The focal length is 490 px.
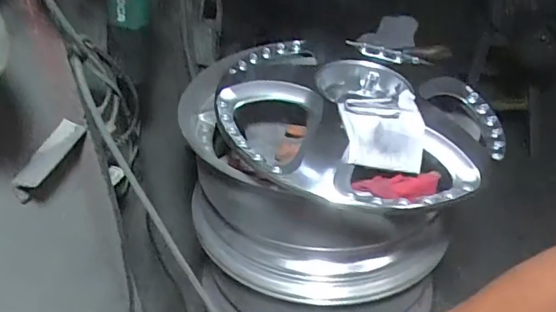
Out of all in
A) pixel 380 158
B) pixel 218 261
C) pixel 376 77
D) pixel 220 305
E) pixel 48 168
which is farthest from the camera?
pixel 220 305

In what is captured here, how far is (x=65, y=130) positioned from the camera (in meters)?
0.619

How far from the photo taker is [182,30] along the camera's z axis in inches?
41.05

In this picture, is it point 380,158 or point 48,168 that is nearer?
point 48,168

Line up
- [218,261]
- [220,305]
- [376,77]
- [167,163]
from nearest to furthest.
1. [376,77]
2. [218,261]
3. [220,305]
4. [167,163]

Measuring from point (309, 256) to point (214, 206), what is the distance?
18.7 cm

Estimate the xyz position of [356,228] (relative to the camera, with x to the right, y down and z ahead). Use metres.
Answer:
(0.114, 0.106, 0.714)

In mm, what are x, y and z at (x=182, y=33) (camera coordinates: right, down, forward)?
(-203, -260, 1041)

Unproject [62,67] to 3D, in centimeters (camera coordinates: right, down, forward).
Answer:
(-25.6, -10.5, 58.4)

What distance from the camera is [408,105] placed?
25.94 inches

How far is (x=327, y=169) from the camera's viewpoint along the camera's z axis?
2.059 feet

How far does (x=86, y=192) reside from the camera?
2.200 feet

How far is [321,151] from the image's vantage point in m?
0.656

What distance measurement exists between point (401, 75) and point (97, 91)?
1.472ft

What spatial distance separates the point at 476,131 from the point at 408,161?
0.148 meters

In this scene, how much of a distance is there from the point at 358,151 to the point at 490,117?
0.233 m

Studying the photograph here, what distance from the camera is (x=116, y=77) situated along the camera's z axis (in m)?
0.715

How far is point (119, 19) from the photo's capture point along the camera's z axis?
71.3 cm

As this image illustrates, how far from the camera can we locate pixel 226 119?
0.682m

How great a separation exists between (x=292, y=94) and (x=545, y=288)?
41.5 centimetres

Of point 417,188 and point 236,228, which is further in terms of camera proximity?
point 236,228

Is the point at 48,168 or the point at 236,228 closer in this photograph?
the point at 48,168

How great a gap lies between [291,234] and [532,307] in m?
0.400
